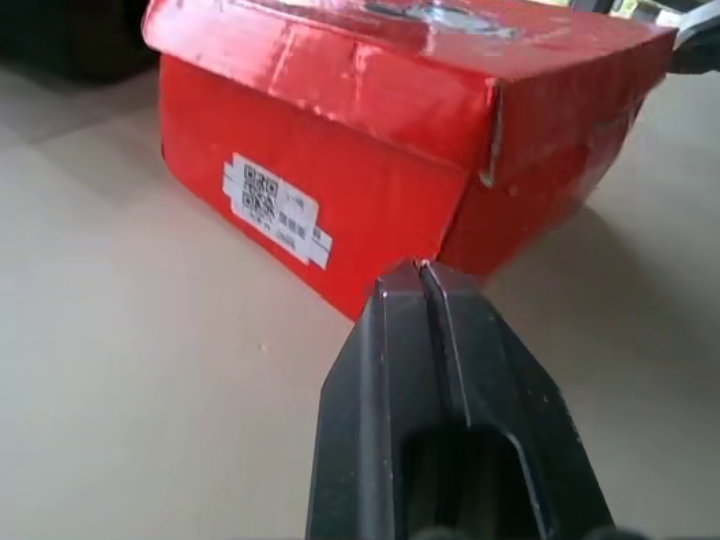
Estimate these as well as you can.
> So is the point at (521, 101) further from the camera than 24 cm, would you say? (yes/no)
No.
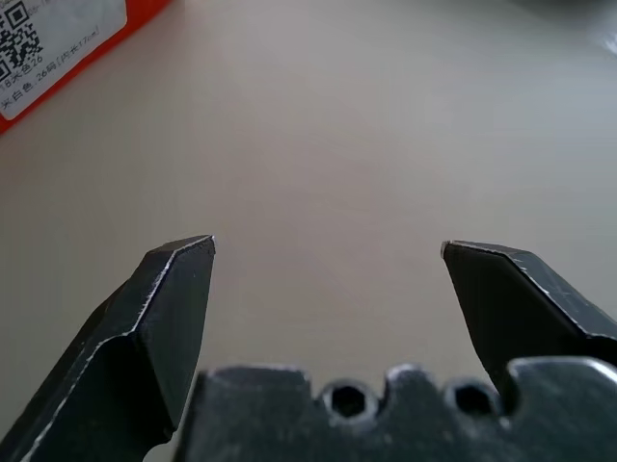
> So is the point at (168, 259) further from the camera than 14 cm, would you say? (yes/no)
No.
